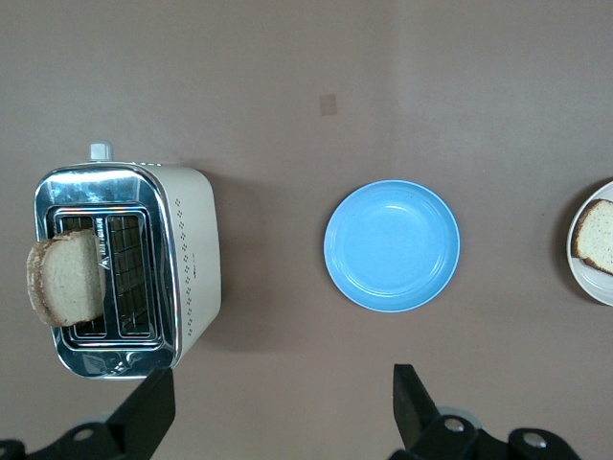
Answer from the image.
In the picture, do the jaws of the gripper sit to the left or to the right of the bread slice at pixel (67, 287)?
right
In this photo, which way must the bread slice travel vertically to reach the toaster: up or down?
up
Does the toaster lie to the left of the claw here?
yes
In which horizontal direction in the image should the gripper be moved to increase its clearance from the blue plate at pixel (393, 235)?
left
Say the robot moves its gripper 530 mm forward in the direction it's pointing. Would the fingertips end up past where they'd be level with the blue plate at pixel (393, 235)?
yes
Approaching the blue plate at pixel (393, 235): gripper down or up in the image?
up
